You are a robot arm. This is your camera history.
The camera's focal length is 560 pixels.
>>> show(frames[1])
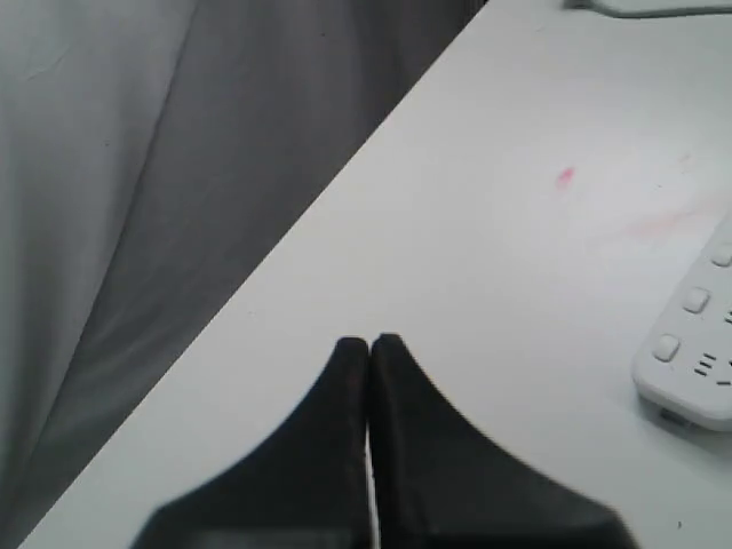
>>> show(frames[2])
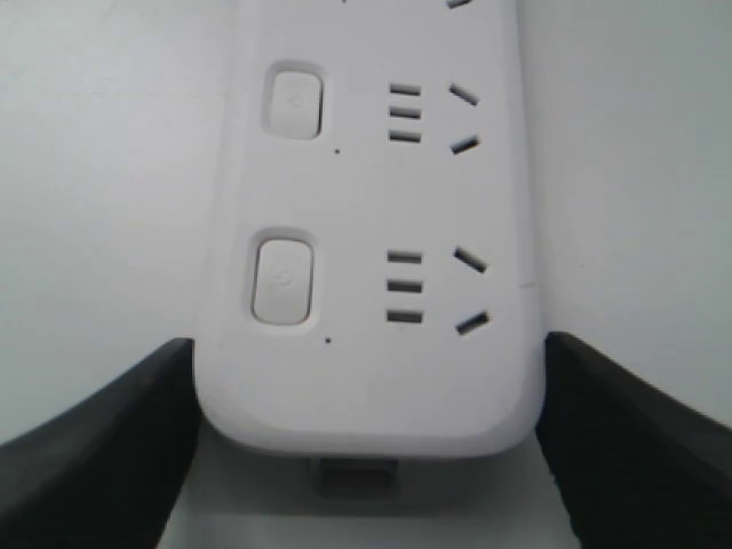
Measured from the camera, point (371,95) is 130 mm away.
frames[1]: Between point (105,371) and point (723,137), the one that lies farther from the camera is point (105,371).
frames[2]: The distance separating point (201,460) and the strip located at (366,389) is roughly 46 mm.
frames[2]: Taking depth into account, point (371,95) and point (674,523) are 99 mm apart.
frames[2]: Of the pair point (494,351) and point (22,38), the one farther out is point (22,38).
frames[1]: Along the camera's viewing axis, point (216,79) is 1067 mm out.
